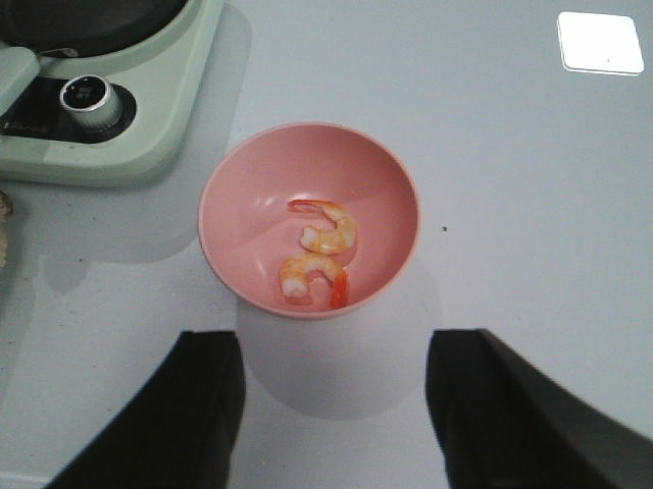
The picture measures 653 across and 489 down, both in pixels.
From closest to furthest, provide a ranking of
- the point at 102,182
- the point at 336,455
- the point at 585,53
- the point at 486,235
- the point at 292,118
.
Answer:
the point at 336,455 → the point at 102,182 → the point at 486,235 → the point at 292,118 → the point at 585,53

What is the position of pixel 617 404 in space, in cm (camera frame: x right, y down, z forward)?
(18.2, 10.6, 31.3)

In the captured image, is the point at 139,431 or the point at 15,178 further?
the point at 15,178

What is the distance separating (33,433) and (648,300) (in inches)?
15.88

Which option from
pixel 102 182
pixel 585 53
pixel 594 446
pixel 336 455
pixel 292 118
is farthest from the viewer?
pixel 585 53

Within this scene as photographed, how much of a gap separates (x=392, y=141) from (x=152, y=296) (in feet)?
0.710

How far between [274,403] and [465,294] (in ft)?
0.478

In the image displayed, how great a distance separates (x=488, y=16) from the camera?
0.467m

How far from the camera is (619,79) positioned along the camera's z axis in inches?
17.06

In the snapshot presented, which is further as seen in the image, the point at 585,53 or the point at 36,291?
the point at 585,53

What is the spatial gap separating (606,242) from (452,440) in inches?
12.72

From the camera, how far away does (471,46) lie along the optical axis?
45.0cm

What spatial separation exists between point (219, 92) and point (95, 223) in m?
0.148

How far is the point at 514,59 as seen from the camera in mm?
443

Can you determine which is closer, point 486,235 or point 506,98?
point 486,235

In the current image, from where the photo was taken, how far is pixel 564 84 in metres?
0.430

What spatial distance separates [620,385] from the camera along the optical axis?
318 mm

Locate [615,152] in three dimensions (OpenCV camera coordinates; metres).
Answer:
(0.230, -0.063, 0.399)

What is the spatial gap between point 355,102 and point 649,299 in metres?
0.260

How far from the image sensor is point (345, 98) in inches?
16.67

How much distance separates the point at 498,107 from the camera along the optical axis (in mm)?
418

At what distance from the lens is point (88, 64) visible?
13.87 inches

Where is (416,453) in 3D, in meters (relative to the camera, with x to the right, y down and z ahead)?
(0.056, 0.132, 0.301)
